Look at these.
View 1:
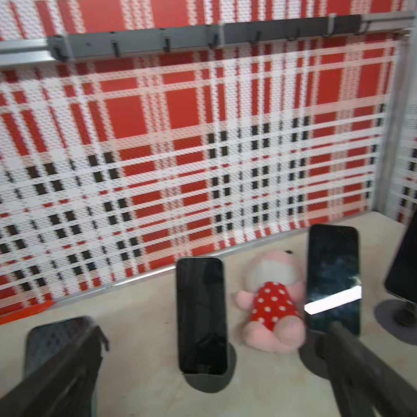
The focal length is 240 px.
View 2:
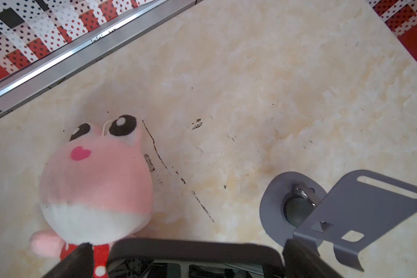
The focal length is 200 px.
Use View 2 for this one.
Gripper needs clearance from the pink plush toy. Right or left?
Right
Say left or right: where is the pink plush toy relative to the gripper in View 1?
Right
